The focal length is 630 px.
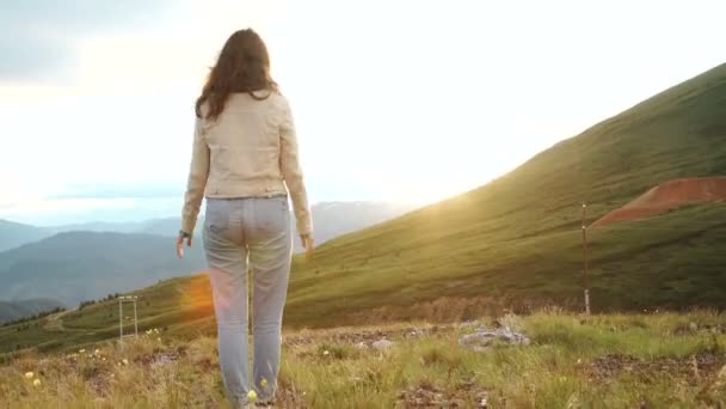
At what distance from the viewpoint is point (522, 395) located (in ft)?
17.1

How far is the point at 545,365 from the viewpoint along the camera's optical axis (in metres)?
6.95

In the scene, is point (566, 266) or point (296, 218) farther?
point (566, 266)

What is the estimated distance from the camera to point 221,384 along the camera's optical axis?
23.3ft

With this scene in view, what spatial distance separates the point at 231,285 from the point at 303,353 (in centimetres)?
525

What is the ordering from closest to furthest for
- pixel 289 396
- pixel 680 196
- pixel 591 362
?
pixel 289 396
pixel 591 362
pixel 680 196

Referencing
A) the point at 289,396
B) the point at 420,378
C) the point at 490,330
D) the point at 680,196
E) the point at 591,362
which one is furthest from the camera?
the point at 680,196

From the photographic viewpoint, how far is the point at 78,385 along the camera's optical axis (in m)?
7.10

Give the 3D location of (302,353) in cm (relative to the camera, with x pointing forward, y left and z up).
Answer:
(1090, 105, -258)

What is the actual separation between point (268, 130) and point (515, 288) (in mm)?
50318

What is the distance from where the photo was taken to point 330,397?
18.7ft

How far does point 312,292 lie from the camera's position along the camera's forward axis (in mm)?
71312

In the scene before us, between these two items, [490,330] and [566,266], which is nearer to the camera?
[490,330]

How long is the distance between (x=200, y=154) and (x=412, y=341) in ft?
24.3

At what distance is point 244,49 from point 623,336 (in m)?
9.03

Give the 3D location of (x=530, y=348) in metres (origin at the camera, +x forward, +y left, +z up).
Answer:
(9.63, -2.57, -2.21)

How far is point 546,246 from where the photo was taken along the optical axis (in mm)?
64000

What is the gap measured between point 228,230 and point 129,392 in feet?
7.46

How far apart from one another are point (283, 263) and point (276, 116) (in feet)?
4.58

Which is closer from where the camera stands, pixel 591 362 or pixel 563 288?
pixel 591 362

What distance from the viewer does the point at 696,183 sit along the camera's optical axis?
244 ft

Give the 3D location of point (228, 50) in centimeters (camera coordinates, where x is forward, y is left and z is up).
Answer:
(598, 128, 146)

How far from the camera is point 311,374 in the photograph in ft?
22.4
